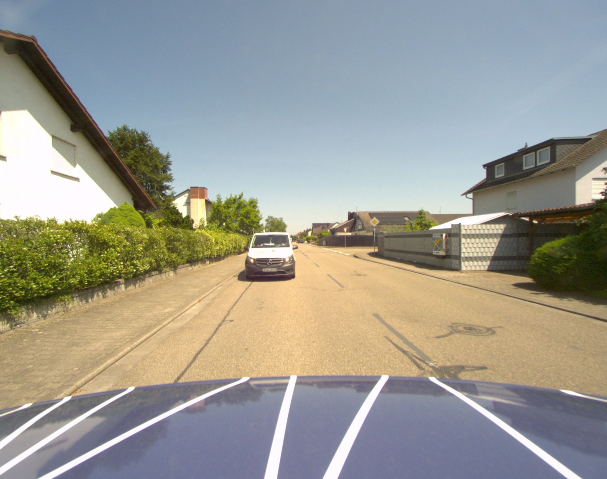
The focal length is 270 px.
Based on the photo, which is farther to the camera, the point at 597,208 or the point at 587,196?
the point at 587,196

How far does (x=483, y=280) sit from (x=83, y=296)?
12687mm

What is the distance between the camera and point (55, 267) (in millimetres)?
4921

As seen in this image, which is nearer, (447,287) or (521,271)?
(447,287)

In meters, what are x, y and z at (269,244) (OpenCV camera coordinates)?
(-1.55, 0.22, 11.85)

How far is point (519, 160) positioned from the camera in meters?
21.8

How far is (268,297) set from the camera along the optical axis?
7633 mm

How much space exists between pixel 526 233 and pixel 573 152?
39.8 ft

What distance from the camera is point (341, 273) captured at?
1295 centimetres

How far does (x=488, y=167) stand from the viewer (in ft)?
81.5

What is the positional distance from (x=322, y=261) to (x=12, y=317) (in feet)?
54.0

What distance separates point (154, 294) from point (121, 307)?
1582 millimetres

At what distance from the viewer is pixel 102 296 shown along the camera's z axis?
6.45 m

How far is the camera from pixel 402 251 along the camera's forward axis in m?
18.0

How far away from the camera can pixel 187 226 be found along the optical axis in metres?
18.1

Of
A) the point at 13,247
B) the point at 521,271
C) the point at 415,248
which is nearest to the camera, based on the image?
the point at 13,247

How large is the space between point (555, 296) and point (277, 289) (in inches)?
310

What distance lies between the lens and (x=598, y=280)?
22.3 ft

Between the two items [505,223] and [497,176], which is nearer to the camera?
[505,223]

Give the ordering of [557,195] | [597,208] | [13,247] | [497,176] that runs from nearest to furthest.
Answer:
[13,247] → [597,208] → [557,195] → [497,176]

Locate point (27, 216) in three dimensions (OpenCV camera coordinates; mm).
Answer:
(-9065, -747, 8512)

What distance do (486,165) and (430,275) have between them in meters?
18.6

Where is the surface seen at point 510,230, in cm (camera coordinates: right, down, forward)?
(889, -39, 1209)
